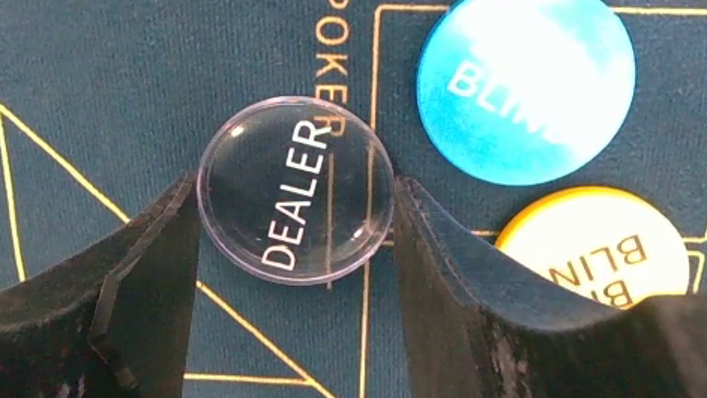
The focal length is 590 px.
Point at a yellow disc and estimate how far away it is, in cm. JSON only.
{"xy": [596, 239], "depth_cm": 14.8}
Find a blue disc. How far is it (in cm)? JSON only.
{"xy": [526, 69], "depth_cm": 13.6}
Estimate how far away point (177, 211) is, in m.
0.118
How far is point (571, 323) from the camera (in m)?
0.061
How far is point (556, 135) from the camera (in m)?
0.140
